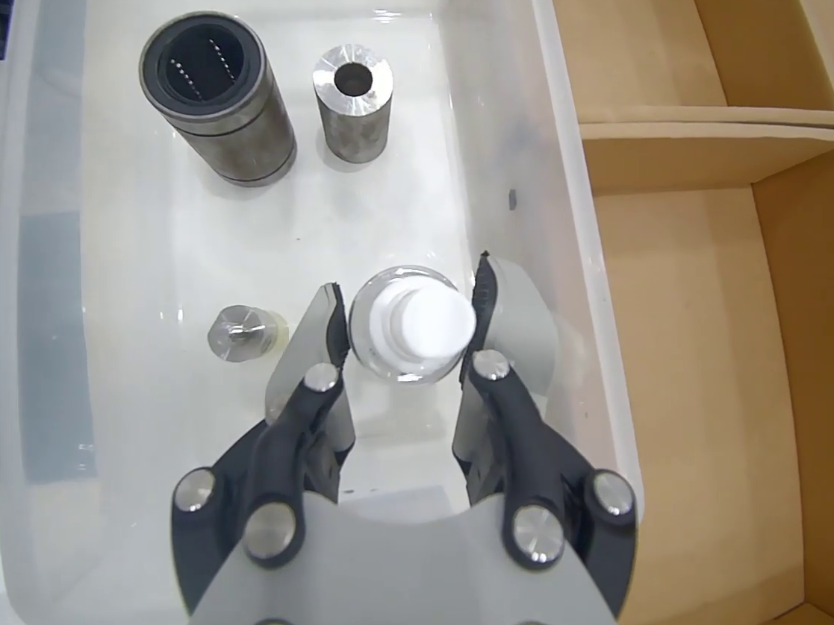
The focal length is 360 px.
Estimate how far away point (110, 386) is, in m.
0.184
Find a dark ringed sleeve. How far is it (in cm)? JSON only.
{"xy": [213, 108], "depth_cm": 14.0}
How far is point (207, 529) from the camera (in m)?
0.062
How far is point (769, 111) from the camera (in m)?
0.175
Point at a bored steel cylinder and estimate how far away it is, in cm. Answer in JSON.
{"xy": [352, 108], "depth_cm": 16.6}
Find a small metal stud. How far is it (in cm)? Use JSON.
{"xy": [242, 334], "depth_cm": 15.6}
